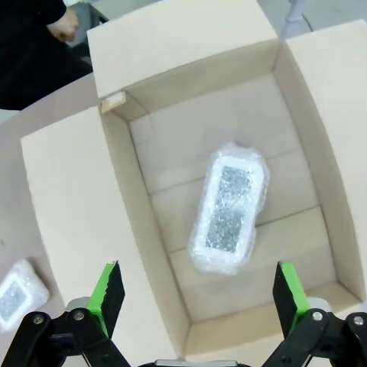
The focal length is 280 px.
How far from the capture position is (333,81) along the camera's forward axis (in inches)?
11.25

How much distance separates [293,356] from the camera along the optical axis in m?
0.069

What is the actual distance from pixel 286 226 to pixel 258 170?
0.356 ft

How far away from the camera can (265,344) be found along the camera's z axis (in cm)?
29.9

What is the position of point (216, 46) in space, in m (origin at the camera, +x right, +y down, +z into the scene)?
(0.040, -0.168, 0.309)

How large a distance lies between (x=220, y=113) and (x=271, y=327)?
0.318m

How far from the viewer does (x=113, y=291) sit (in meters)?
0.121

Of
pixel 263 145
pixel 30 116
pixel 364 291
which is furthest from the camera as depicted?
pixel 30 116

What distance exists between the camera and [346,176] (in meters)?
0.284

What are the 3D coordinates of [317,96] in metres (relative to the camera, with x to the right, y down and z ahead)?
(0.159, -0.103, 0.290)

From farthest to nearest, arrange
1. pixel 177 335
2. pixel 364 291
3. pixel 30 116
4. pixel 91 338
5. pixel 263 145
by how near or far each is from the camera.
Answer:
pixel 30 116 > pixel 263 145 > pixel 177 335 > pixel 364 291 > pixel 91 338

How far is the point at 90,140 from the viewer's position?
329 mm

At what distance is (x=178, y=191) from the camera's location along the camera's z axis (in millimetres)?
419

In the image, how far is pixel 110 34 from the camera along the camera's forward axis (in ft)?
1.096

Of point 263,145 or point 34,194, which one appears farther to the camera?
point 263,145

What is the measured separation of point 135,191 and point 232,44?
9.12 inches

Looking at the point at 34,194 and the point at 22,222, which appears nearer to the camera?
the point at 34,194

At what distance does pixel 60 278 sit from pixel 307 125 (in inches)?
15.02

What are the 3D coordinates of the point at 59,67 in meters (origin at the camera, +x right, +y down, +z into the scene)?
(-0.322, -0.303, 0.627)

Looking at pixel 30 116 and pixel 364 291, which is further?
pixel 30 116

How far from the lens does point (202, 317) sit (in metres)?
0.410

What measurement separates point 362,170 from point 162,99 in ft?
0.942

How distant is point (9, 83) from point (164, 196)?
1.529 ft
